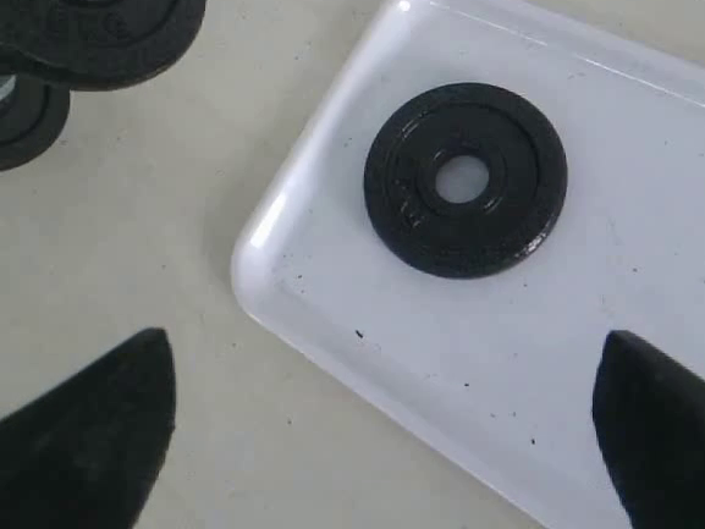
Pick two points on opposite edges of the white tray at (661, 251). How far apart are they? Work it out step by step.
Actual size ≈ 20.0 cm
Edge pixels: (434, 448), (679, 60)
Apparent size = √((679 - 434)² + (448 - 60)²) = 459 px
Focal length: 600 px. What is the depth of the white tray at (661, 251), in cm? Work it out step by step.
Distance = focal length · actual size / apparent size = 600 · 20.0 / 459 = 26.1 cm
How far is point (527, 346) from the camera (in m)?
0.26
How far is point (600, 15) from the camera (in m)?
0.29
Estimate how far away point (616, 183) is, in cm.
26.8
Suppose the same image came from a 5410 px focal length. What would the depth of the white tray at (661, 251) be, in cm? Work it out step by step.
Distance = focal length · actual size / apparent size = 5410 · 20.0 / 459 = 235.7 cm
